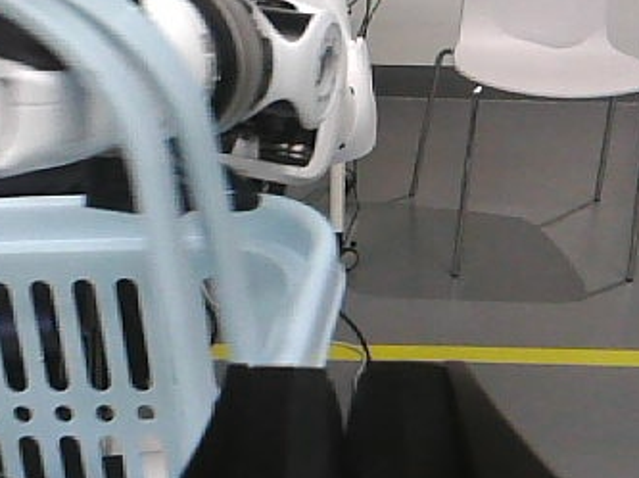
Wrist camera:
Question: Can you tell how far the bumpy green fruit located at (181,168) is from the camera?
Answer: I'd need a view that shows the bumpy green fruit, and this one doesn't.

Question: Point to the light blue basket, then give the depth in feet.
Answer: (18,277), 1.2 ft

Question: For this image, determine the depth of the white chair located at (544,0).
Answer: Maybe 7.7 ft.

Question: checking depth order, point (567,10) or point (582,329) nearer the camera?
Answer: Going with point (582,329).

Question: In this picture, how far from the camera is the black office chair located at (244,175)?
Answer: There isn't a black office chair in this view.

